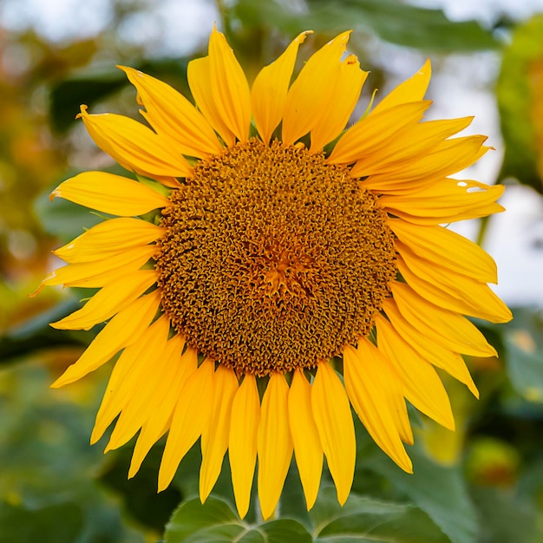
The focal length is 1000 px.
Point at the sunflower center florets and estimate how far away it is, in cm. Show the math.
Position in the image: (272, 258)
Edges: (158, 255), (394, 262)
Span in pixels = sqrt((394 - 158)^2 + (262 - 255)^2) = 236 px
Real span ≈ 11.0 cm
Distance from the camera = focal length * real span / span in pixels = 1000 * 11.0 / 236 = 46.6 cm
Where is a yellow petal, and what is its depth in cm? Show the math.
Position in the image: (272, 444)
Edges: (269, 517), (278, 373)
Span in pixels = sqrt((278 - 269)^2 + (517 - 373)^2) = 144 px
Real span ≈ 6.7 cm
Distance from the camera = focal length * real span / span in pixels = 1000 * 6.7 / 144 = 46.5 cm
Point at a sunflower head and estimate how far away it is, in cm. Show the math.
Position in the image: (279, 269)
Edges: (161, 487), (349, 33)
Span in pixels = sqrt((349 - 161)^2 + (487 - 33)^2) = 491 px
Real span ≈ 22.8 cm
Distance from the camera = focal length * real span / span in pixels = 1000 * 22.8 / 491 = 46.4 cm
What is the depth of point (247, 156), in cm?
46.3
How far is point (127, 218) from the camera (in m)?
0.46
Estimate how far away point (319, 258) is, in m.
0.47
